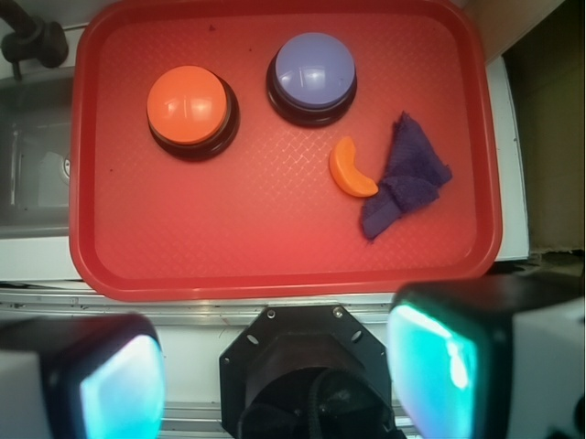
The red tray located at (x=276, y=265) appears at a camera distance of 28.7 cm.
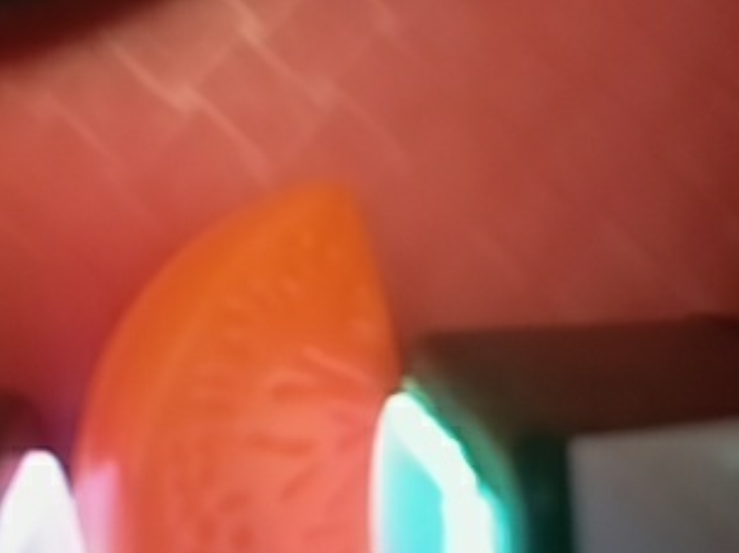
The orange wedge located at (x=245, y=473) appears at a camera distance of 5.6 cm.
